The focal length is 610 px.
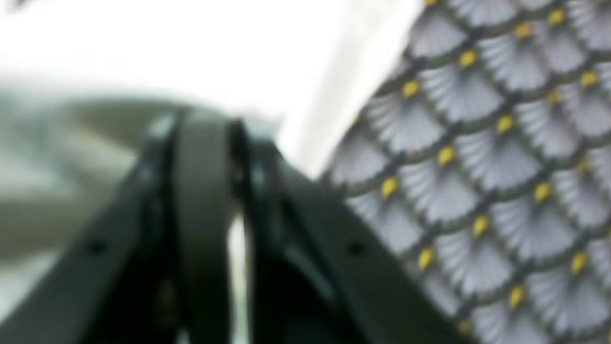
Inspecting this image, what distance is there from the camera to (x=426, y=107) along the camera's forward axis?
23.4 centimetres

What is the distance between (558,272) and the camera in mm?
238

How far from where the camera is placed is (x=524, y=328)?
0.749 feet

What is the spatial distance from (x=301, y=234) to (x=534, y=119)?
0.18 meters

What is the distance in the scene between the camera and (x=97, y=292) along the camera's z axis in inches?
2.80

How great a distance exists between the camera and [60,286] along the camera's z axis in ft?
0.24

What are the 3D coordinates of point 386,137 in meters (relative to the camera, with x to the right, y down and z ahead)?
(0.028, -0.012, 0.225)

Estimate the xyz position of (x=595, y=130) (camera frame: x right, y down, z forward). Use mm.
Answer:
(114, -16, 258)

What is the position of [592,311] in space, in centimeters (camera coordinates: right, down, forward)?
(10.6, 5.3, 23.9)

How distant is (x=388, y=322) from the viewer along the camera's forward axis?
7.0cm

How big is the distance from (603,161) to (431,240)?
0.08 metres

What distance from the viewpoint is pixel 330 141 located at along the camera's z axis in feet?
0.71

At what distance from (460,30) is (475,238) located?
0.265 feet

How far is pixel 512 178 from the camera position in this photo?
24.0 cm

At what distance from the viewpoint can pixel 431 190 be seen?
8.95 inches
